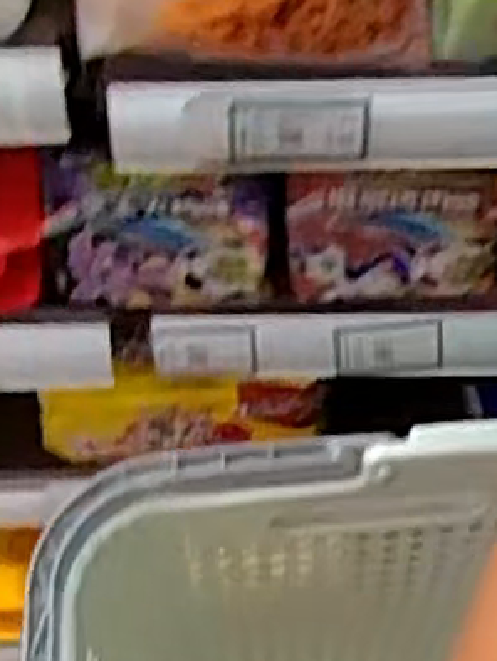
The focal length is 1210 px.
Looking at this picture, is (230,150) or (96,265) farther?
(96,265)

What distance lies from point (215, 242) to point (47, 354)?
129 millimetres

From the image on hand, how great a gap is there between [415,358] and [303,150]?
0.683 feet

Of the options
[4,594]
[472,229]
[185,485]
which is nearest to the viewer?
[185,485]

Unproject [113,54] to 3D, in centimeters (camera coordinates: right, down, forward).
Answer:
(-5.8, -11.8, 51.4)

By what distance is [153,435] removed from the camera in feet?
2.654

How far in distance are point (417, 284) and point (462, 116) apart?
0.151 meters

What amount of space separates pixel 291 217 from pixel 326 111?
4.37 inches

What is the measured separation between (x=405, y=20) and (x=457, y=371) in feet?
0.887

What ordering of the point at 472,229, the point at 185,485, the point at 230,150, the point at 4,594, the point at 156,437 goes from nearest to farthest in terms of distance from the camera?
the point at 185,485 → the point at 230,150 → the point at 472,229 → the point at 156,437 → the point at 4,594

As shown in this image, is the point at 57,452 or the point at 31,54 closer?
the point at 31,54

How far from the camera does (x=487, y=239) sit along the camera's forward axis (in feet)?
2.110

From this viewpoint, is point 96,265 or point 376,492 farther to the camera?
point 96,265

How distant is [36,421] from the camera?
2.759 feet

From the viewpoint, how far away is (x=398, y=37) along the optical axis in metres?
0.512

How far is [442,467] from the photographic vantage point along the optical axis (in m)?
0.495

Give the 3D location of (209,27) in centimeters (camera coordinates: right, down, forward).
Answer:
(-1.6, -12.6, 49.8)

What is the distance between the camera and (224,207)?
623 mm

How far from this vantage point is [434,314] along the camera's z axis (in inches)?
27.29

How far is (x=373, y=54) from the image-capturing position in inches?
20.35

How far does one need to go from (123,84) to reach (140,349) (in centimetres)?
28.1

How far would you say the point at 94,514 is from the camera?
18.95 inches

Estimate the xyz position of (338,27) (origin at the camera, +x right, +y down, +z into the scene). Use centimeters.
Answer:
(3.8, -12.7, 50.4)
